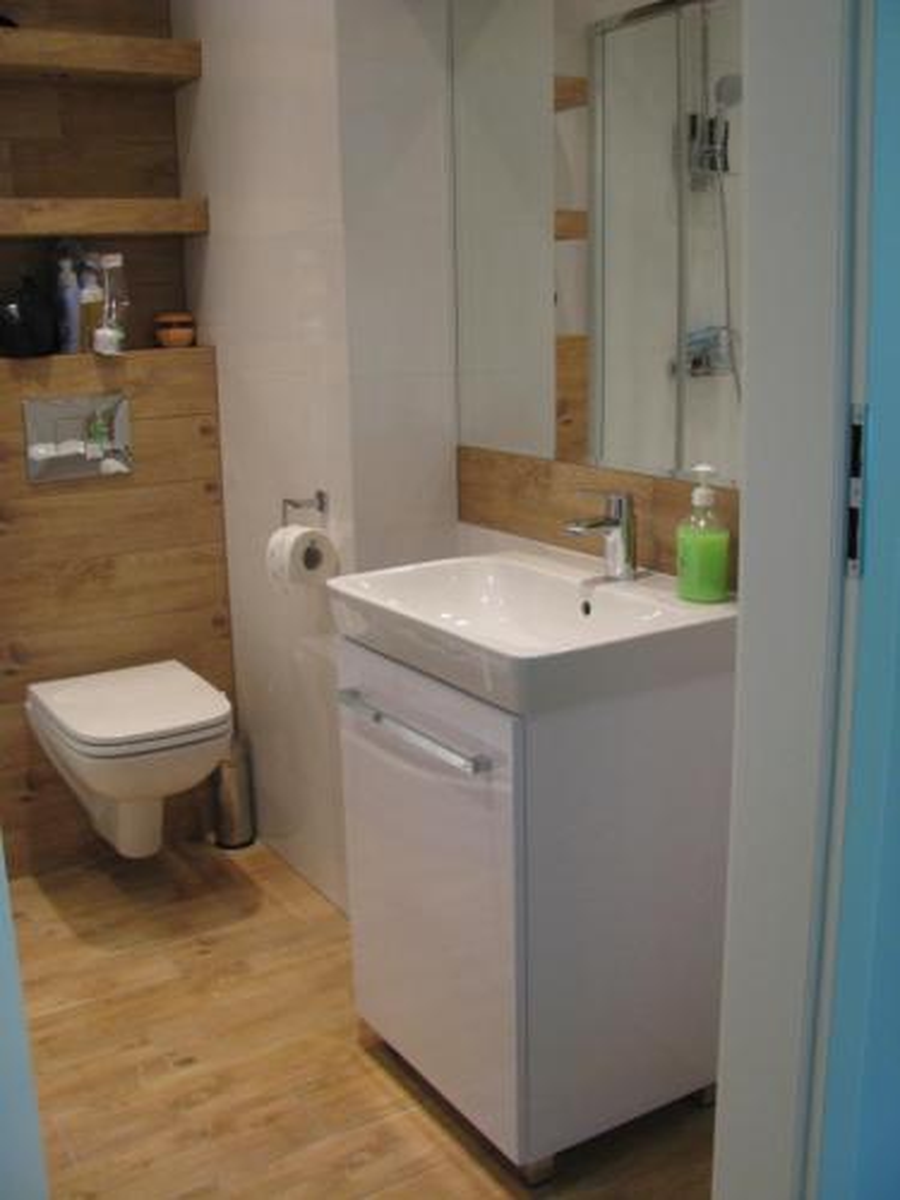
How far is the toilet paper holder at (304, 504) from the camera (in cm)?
282.0
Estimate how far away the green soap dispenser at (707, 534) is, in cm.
207.4
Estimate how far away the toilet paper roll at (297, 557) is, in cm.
268.9
